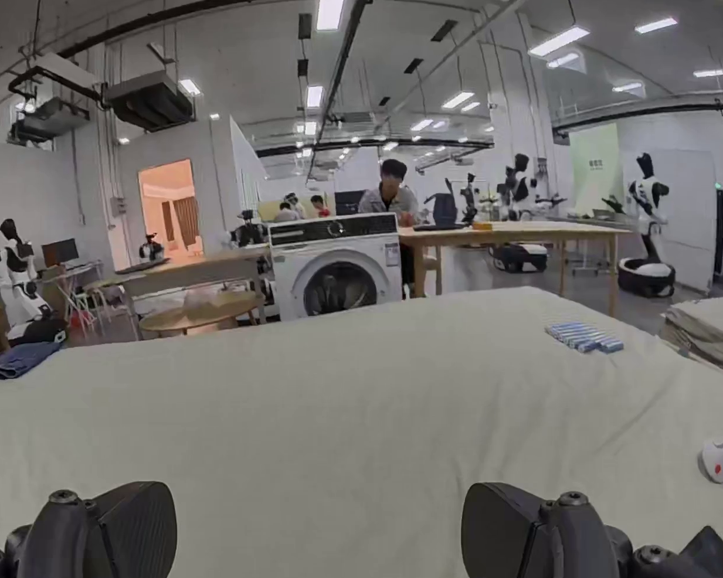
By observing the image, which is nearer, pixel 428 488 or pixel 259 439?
pixel 428 488

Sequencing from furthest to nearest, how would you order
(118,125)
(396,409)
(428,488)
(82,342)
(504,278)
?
(118,125), (504,278), (82,342), (396,409), (428,488)

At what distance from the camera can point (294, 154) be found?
783.2cm

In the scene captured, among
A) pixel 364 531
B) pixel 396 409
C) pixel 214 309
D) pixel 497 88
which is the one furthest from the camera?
pixel 497 88

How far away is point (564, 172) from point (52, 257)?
9156 millimetres

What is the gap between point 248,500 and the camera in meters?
0.32

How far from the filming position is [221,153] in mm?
5608

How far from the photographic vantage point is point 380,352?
2.302 ft

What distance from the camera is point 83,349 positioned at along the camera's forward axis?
32.50 inches

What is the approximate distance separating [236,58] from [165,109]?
10.439 feet

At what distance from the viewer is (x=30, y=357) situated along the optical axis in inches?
25.92

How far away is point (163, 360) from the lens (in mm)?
725

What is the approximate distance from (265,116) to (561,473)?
358.21 inches

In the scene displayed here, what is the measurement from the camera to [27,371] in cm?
62.1

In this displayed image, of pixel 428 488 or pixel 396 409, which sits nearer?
pixel 428 488

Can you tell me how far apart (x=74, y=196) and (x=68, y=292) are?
2.36 meters

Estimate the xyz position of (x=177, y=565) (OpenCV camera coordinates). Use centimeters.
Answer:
(-17.6, 27.1, 21.4)

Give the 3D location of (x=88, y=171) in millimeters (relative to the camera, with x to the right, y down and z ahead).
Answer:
(-4701, -2306, 4366)

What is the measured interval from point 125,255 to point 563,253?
6635 millimetres

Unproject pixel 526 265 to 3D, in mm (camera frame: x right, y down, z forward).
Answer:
(2186, -359, 4114)

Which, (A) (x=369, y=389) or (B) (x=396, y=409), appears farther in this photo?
(A) (x=369, y=389)

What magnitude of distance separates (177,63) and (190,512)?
8537 mm

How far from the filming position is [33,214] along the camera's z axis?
11.201 ft
